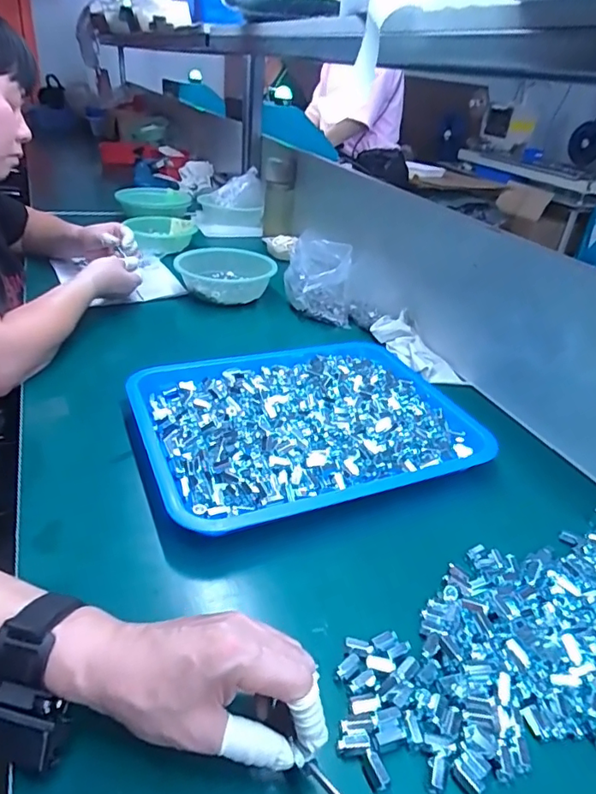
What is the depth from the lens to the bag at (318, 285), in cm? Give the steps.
Opposite edges: (315, 235), (315, 319)
Real span across the line of sight: about 15.4 cm
Apparent span = 319 - 235 = 84 px
Focal length: about 520 px
Depth = focal length * real span / apparent span = 520 * 15.4 / 84 = 95.3 cm
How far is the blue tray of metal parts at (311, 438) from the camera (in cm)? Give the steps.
Opposite edges: (165, 511), (485, 426)
Real span across the line of sight: about 40.4 cm
Apparent span = sqrt((485 - 165)^2 + (511 - 426)^2) = 331 px
Depth = focal length * real span / apparent span = 520 * 40.4 / 331 = 63.5 cm
